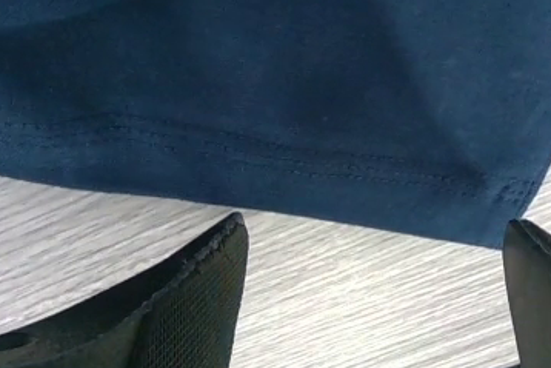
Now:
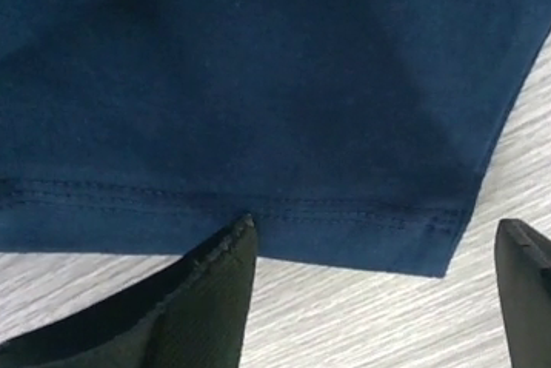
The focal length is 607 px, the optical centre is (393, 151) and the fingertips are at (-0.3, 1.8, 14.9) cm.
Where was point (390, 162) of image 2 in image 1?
[475, 127]
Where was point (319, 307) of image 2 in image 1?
[371, 278]
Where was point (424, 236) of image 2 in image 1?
[492, 206]
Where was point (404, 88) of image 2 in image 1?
[503, 53]
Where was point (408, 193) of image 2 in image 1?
[486, 159]
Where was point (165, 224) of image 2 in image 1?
[250, 175]
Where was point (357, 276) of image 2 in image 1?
[418, 247]
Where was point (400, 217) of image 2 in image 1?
[474, 184]
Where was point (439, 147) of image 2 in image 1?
[523, 115]
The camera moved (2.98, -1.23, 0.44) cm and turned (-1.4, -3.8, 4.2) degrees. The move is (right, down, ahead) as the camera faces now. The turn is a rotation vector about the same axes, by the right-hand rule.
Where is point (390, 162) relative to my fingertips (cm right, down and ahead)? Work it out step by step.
In image 1: (475, 127)
Lens distortion: small
Corrected for the turn = (475, 127) rotated by (1.4, 3.8, -4.2) degrees = (514, 104)
Disparity in x = 514 − 390 = 124 px
Pixels from centre = 514 − 393 = 121 px
Depth = (focal length × move right − pixels from centre × move ahead) ÷ disparity = (607 × 2.98 − 121 × 0.44) ÷ 124 = (1808.86 − 53.24) ÷ 124 = 1755.62 ÷ 124 = 14.2 cm
Right of the camera = (x − centre x) × depth ÷ focal length = (390 − 393) × 14.2 ÷ 607 = -0.1 cm
Down from the camera = (y − centre y) × depth ÷ focal length = (162 − 151) × 14.2 ÷ 607 = 0.3 cm
From the fingertips = (right, down, depth) − fingertips = (-0.1, 0.3, 14.2) − (-0.3, 1.8, 14.9) = (0.2, -1.5, -0.7) cm
If I closed now, would that point be between the fingertips? maybe
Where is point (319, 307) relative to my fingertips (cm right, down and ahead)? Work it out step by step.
In image 1: (371, 278)
Lens distortion: small
Corrected for the turn = (371, 278) rotated by (1.4, 3.8, -4.2) degrees = (420, 262)
Disparity in x = 420 − 319 = 101 px
Pixels from centre = 420 − 393 = 27 px
Depth = (focal length × move right − pixels from centre × move ahead) ÷ disparity = (607 × 2.98 − 27 × 0.44) ÷ 101 = (1808.86 − 11.88) ÷ 101 = 1796.98 ÷ 101 = 17.8 cm
Right of the camera = (x − centre x) × depth ÷ focal length = (319 − 393) × 17.8 ÷ 607 = -2.2 cm
Down from the camera = (y − centre y) × depth ÷ focal length = (307 − 151) × 17.8 ÷ 607 = 4.6 cm
From the fingertips = (right, down, depth) − fingertips = (-2.2, 4.6, 17.8) − (-0.3, 1.8, 14.9) = (-1.9, 2.8, 2.9) cm
If I closed now, would that point be between the fingertips? no
